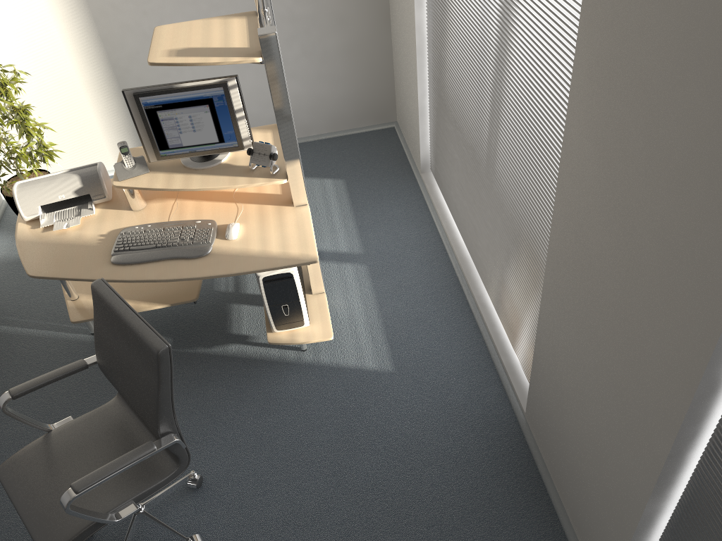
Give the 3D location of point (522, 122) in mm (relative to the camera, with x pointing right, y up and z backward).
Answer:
(604, 556, -2344)

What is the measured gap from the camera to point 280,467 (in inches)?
110

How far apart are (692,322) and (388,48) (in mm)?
3607

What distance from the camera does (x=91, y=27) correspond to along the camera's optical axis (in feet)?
13.4

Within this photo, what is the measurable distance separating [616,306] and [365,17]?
3.27m

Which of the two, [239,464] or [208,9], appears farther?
[208,9]

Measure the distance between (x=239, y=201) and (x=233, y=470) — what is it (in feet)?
4.16

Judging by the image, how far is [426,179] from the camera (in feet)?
13.9

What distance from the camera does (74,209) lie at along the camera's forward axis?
314 centimetres

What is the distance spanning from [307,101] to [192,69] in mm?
844

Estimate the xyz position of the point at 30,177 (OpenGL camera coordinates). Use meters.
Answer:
(-2.25, 0.64, -4.27)

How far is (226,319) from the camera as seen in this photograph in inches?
138

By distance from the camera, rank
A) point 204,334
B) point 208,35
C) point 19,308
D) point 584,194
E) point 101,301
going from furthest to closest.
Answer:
point 19,308, point 204,334, point 208,35, point 101,301, point 584,194

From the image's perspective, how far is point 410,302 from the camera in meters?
3.47

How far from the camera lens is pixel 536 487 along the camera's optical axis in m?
2.61

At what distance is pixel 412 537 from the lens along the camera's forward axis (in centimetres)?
250

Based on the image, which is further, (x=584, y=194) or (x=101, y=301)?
(x=101, y=301)

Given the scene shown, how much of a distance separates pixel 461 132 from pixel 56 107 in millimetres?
2925

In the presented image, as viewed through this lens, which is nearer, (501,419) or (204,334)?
(501,419)

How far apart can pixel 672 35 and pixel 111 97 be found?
4.02 metres

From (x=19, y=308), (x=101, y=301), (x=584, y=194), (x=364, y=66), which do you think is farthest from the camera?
(x=364, y=66)

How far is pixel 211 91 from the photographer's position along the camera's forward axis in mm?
2802

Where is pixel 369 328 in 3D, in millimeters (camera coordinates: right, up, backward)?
(43, -312, -3354)
